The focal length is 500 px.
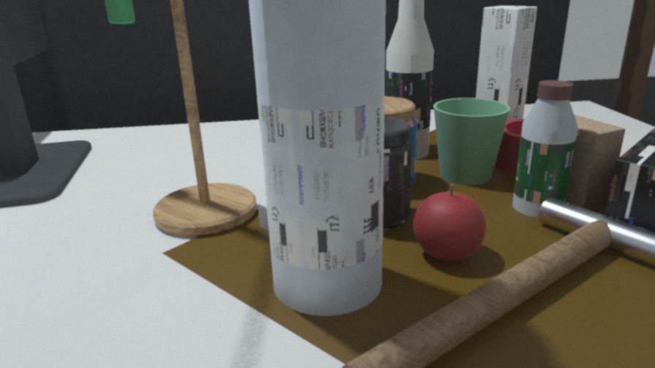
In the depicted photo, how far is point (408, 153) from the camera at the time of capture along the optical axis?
0.460 metres

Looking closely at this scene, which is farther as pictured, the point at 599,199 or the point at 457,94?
the point at 457,94

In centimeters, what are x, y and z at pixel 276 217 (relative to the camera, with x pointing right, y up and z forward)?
(-3.6, -2.4, 35.1)

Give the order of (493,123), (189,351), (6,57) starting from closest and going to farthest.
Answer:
1. (189,351)
2. (493,123)
3. (6,57)

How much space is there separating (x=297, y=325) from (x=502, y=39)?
1.513 ft

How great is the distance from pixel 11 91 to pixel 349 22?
0.522 m

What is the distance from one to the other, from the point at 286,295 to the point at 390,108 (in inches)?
9.91

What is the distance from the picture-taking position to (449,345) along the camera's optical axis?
313mm

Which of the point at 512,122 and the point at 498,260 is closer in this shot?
the point at 498,260

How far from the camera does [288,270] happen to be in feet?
1.186

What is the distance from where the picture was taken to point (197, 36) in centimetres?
93.4

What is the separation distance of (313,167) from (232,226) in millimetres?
199

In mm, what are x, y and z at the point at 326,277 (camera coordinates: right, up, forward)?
(-1, -66, 352)

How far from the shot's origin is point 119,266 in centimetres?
43.9

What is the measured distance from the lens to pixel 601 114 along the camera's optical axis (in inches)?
32.97

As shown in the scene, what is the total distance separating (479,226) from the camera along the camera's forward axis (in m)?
0.404

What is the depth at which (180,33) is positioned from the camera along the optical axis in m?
0.453
